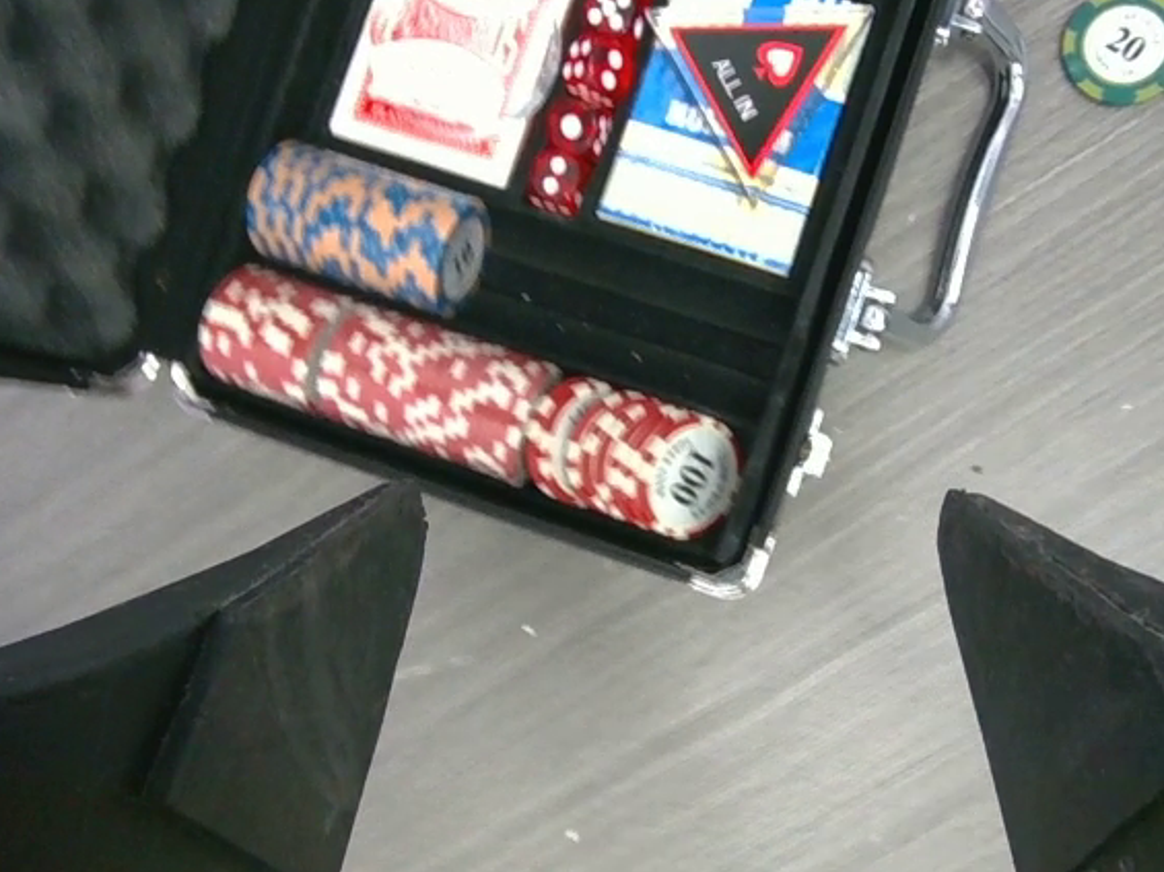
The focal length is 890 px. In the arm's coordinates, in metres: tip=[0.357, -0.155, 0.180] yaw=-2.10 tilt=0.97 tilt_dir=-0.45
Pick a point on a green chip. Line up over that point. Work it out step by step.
Green chip: at (1121, 48)
Going straight down, the gripper lands at: (731, 496)
Error right in the image ≈ 0.131 m
Error up in the image ≈ 0.150 m
Image right, in the arm's axes = (cos(yaw), sin(yaw)) = (cos(-2.10), sin(-2.10)) = (-0.505, -0.863)
Image up, in the arm's axes = (-sin(yaw), cos(yaw)) = (0.863, -0.505)
Move = error right * image right + error up * image up = 0.131 * (-0.505, -0.863) + 0.150 * (0.863, -0.505) = (0.063, -0.189) m
Goal = tip + move = (0.357, -0.155) + (0.063, -0.189) = (0.420, -0.344) m
Length of the move = sqrt(0.063^2 + (-0.189)^2) = 0.199 m
Lined up before the move (within 0.02 m)? 0.199 >= 0.02, so no
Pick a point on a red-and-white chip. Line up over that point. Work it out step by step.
Red-and-white chip: at (266, 320)
Going straight down, the gripper lands at: (731, 496)
Error right in the image ≈ -0.144 m
Error up in the image ≈ 0.056 m
Image right, in the arm's axes = (cos(yaw), sin(yaw)) = (cos(-2.10), sin(-2.10)) = (-0.505, -0.863)
Image up, in the arm's axes = (-sin(yaw), cos(yaw)) = (0.863, -0.505)
Move = error right * image right + error up * image up = -0.144 * (-0.505, -0.863) + 0.056 * (0.863, -0.505) = (0.121, 0.096) m
Goal = tip + move = (0.357, -0.155) + (0.121, 0.096) = (0.478, -0.059) m
Length of the move = sqrt(0.121^2 + 0.096^2) = 0.154 m
Lined up before the move (within 0.02 m)? 0.154 >= 0.02, so no
